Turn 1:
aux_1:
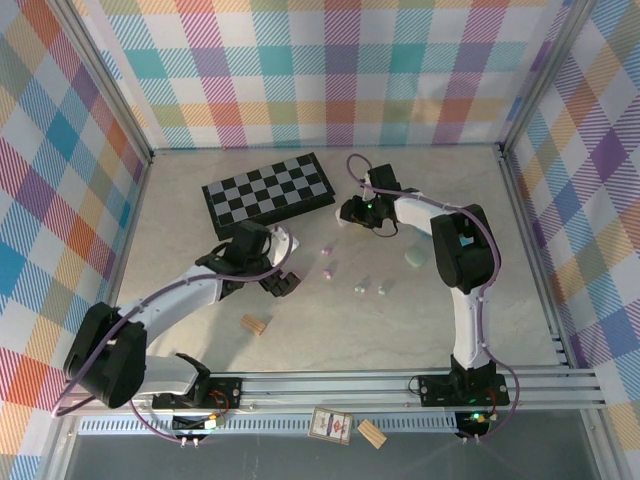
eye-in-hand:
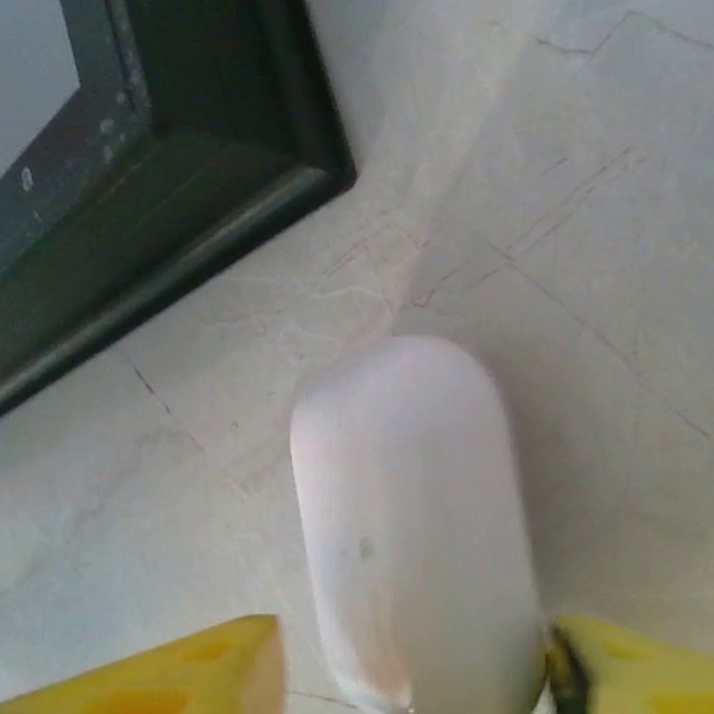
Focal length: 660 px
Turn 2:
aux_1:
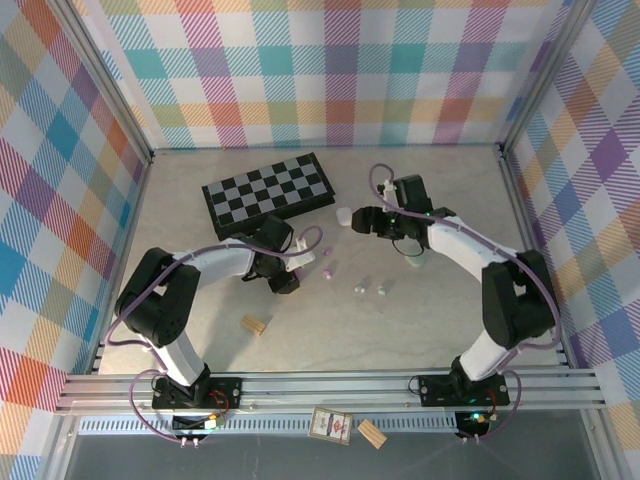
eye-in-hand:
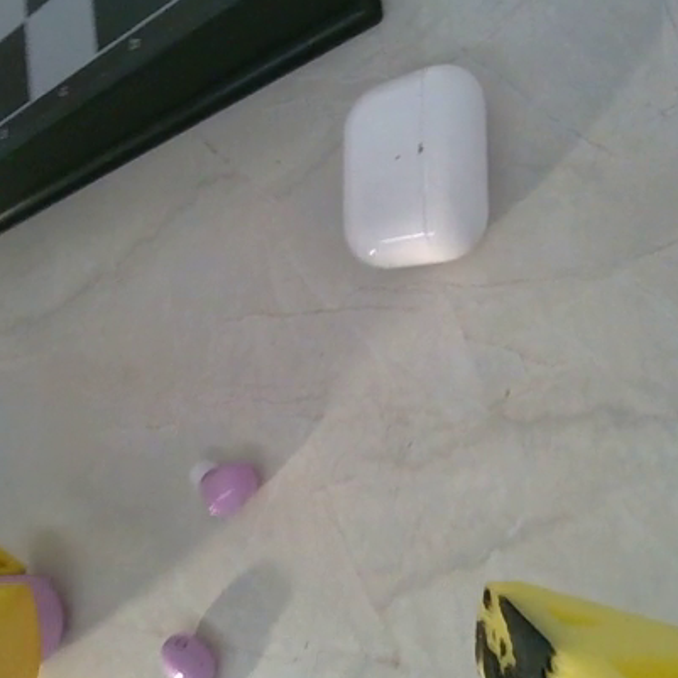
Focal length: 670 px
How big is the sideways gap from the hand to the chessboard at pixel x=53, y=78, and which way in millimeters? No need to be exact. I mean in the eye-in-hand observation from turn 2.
81 mm to the left.
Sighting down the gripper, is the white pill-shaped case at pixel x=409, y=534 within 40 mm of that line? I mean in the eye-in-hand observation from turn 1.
Yes.
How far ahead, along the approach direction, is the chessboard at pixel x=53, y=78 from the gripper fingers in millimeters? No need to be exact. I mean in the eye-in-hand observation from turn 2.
224 mm.
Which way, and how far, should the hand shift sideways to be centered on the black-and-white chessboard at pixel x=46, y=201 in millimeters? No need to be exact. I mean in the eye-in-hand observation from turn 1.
61 mm to the left.
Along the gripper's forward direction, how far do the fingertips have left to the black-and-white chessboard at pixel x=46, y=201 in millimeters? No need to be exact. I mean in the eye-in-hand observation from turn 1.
44 mm.
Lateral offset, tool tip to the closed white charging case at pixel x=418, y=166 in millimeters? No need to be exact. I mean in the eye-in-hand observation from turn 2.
48 mm to the right.
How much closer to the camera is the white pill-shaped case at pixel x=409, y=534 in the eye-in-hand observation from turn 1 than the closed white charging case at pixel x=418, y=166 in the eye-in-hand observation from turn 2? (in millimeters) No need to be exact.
104 mm.
